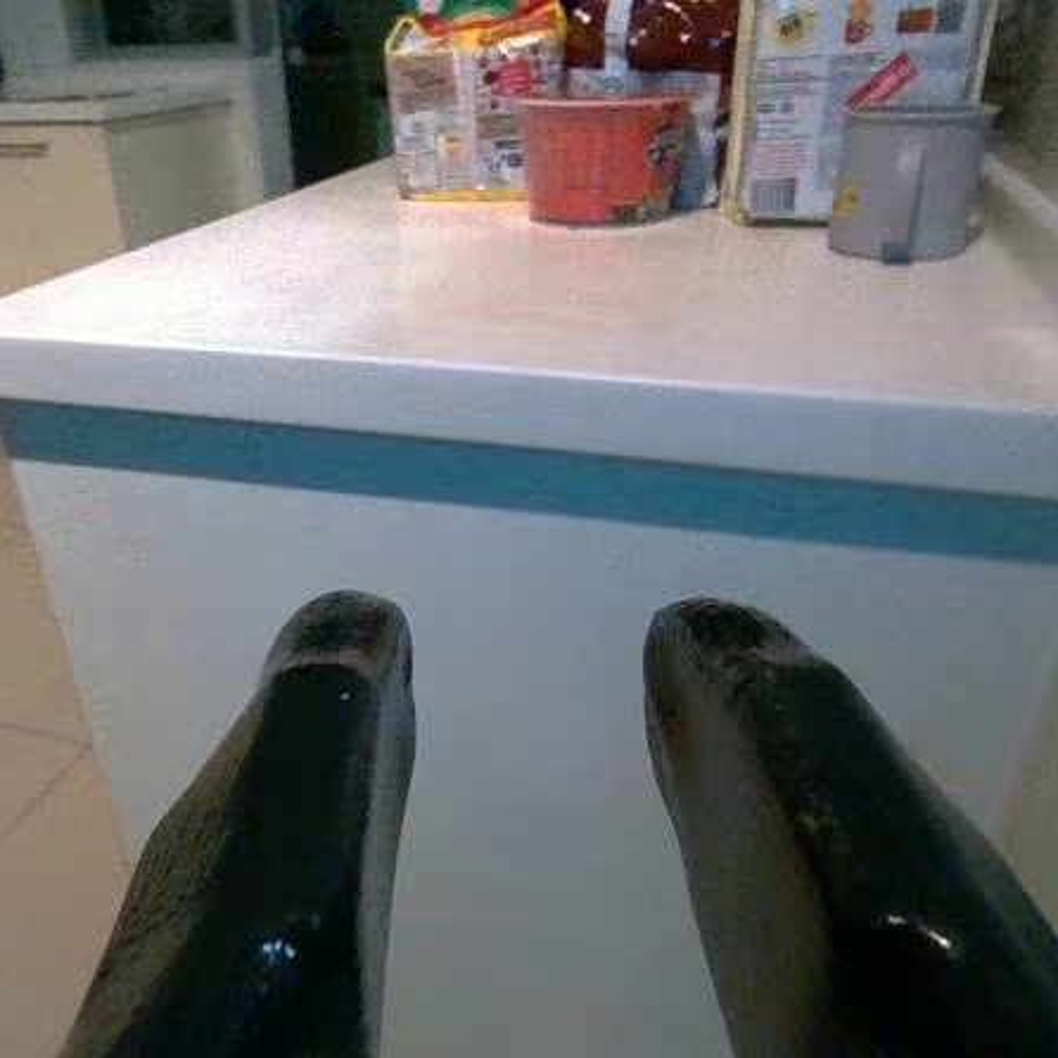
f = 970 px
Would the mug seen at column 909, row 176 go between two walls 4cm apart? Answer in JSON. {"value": false}
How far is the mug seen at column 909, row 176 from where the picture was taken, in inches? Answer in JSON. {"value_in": 21.5}
